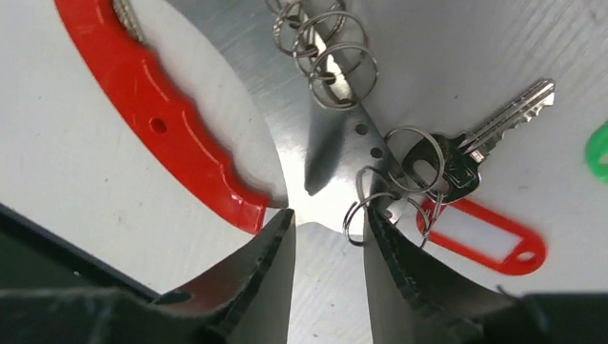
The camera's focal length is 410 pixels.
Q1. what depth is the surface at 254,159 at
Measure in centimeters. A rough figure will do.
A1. 17 centimeters

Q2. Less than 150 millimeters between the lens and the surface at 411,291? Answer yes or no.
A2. Yes

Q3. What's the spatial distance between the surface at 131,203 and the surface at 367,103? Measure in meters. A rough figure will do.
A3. 0.13 meters

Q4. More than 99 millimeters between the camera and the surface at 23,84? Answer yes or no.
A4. Yes

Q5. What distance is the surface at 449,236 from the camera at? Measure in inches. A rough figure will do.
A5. 6 inches

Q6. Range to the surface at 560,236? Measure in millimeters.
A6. 139 millimeters

